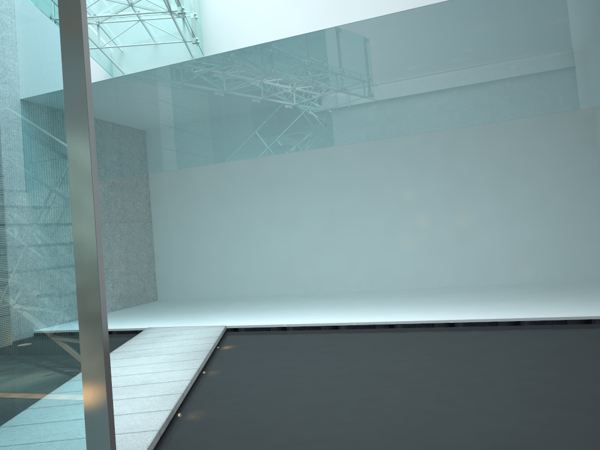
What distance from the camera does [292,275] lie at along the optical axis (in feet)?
23.7

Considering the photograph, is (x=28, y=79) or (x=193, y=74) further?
(x=193, y=74)

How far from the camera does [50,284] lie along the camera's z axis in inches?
70.6

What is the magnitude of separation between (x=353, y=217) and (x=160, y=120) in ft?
9.42

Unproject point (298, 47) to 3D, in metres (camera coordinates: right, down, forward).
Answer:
(-0.01, -1.48, 4.80)

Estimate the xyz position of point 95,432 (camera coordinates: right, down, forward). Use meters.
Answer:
(-0.67, 0.74, 1.71)

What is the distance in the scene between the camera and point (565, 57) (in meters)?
4.03

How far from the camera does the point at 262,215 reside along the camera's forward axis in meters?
7.41

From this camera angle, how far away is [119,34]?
4776mm

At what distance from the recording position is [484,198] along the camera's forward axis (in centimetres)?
638

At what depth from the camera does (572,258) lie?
6.03 meters

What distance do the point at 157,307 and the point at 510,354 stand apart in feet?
16.3

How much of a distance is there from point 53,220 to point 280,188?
556 cm

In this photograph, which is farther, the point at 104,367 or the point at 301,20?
the point at 301,20

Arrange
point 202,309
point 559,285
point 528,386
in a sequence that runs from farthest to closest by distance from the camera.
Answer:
point 202,309
point 559,285
point 528,386

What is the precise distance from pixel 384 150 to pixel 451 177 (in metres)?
0.93

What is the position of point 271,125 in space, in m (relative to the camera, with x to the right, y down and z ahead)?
(-0.27, -0.76, 4.88)

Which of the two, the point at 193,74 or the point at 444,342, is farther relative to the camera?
the point at 193,74

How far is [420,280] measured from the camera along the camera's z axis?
6623 mm

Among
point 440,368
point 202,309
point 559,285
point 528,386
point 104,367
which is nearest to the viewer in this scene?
point 104,367

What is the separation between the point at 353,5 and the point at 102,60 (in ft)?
8.37

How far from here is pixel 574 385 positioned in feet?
8.42

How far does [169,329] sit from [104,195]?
2807 millimetres
